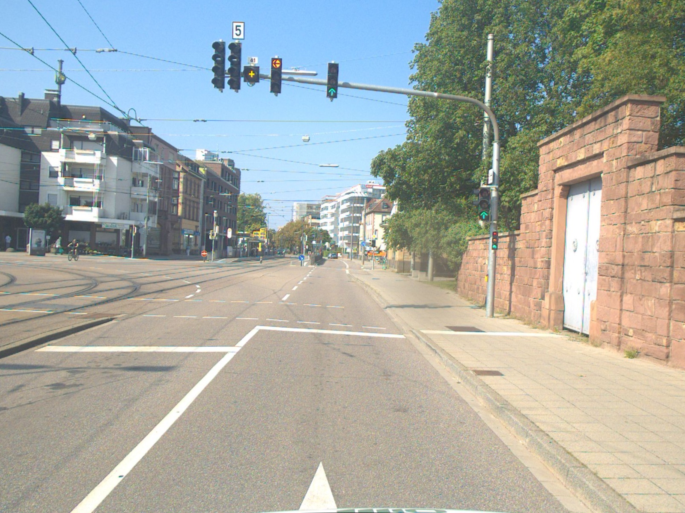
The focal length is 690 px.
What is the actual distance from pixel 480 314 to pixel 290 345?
817 centimetres

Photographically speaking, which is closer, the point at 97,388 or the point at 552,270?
the point at 97,388

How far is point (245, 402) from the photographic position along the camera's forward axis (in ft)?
22.8

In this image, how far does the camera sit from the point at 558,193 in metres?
14.4

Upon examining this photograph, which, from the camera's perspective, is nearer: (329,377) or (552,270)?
(329,377)

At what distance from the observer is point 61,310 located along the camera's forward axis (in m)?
15.8

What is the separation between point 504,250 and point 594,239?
5985mm

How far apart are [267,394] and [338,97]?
36.2ft

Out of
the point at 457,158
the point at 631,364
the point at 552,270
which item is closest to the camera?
the point at 631,364

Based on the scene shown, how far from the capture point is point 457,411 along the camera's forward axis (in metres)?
6.90

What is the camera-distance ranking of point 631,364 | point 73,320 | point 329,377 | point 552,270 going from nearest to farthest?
point 329,377 → point 631,364 → point 73,320 → point 552,270

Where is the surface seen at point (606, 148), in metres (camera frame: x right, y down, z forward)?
(4.50, -1.77, 11.70)

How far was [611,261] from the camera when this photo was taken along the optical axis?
11316mm

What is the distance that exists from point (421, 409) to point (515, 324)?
9.12 meters

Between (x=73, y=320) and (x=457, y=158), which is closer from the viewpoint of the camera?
(x=73, y=320)

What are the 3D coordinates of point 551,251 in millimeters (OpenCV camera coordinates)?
(4445, -109, 14617)

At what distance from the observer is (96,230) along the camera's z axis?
73408 millimetres

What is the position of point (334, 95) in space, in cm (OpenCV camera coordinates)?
(-21, -380, 1710)

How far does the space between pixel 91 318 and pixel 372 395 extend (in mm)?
8759

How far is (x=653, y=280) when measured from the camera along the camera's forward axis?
32.4 feet

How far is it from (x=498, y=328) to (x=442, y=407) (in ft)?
24.7

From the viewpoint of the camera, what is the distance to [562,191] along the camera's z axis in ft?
47.0

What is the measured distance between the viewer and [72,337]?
1140 cm
